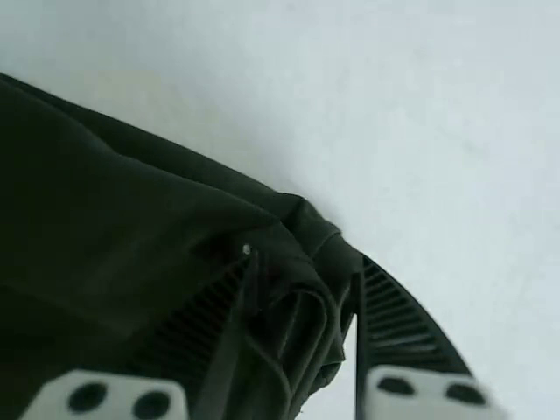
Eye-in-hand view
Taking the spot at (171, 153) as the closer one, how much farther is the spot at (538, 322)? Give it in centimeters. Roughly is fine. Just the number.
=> 3
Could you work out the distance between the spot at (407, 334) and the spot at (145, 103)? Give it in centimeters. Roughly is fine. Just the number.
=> 13
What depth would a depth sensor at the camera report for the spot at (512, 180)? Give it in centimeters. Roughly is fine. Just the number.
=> 18
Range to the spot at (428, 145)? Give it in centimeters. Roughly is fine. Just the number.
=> 17
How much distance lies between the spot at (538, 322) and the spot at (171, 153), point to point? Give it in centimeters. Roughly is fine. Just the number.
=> 18
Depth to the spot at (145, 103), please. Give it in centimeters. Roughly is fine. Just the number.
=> 16
